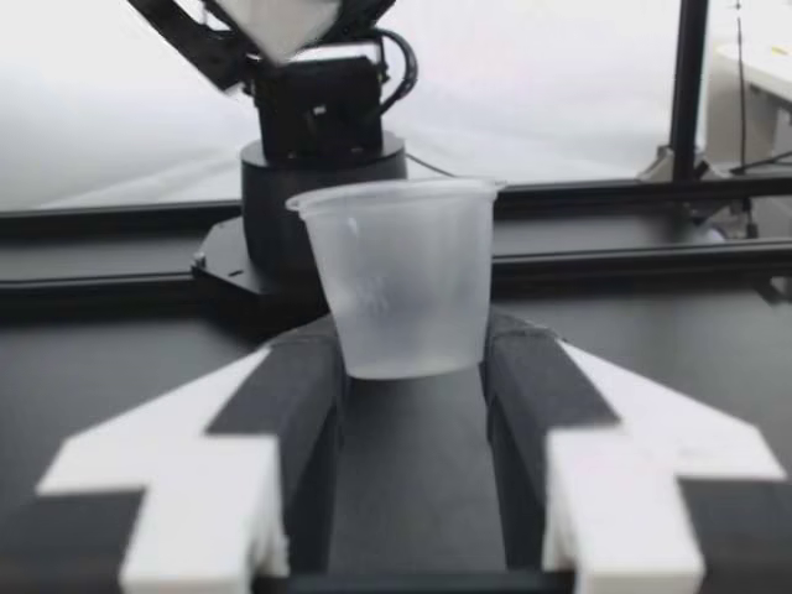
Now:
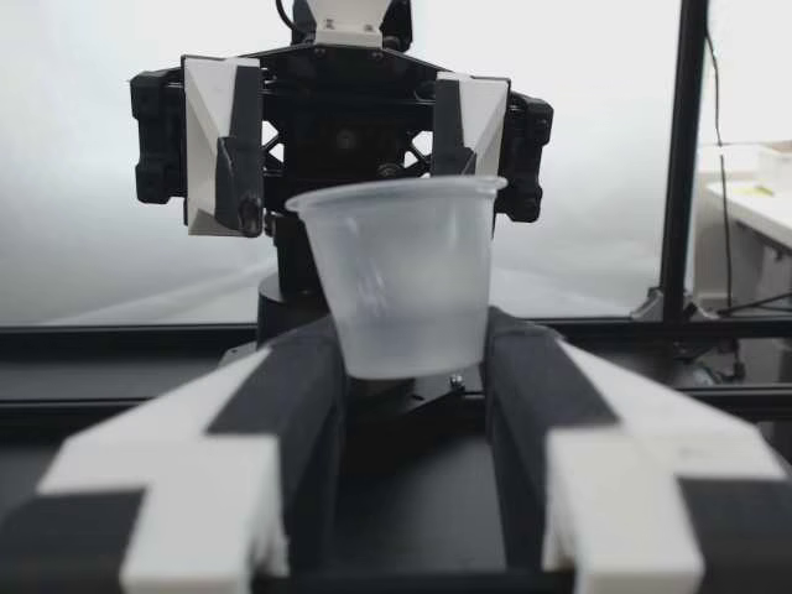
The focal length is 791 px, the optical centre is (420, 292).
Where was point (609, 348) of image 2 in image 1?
[615, 210]
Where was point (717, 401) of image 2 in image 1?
[727, 258]
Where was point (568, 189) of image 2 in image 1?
[570, 45]
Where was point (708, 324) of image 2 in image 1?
[720, 184]
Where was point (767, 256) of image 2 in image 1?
[781, 119]
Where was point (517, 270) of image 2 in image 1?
[518, 136]
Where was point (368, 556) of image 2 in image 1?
[361, 422]
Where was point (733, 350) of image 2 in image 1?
[746, 211]
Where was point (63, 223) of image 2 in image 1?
[34, 103]
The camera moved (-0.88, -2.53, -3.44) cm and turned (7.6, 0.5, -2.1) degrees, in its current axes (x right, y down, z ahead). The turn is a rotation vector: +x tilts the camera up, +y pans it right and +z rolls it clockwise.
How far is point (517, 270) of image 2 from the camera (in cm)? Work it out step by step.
Same point in image 1: (518, 136)
Lens distortion: small
With the camera's turn undone = (518, 136) rotated by (-7.6, -0.5, 2.1) degrees = (513, 246)
Disparity in y = 246 - 270 = -24 px
Pixels from centre = 246 - 292 = -46 px
Depth = (focal length * move down - pixels from centre * move ahead) / disparity = (791 * (-2.53) - (-46) * (-3.44)) / (-24) = (-2001.23 - 158.24) / (-24) = -2159.47 / (-24) = 90.0 cm
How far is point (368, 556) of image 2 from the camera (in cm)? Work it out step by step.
Same point in image 1: (361, 422)
Lens distortion: small
With the camera's turn undone = (361, 422) rotated by (-7.6, -0.5, 2.1) degrees = (345, 530)
Disparity in y = 530 - 556 = -26 px
Pixels from centre = 530 - 292 = 238 px
Depth = (focal length * move down - pixels from centre * move ahead) / disparity = (791 * (-2.53) - 238 * (-3.44)) / (-26) = (-2001.23 - (-818.72)) / (-26) = -1182.51 / (-26) = 45.5 cm
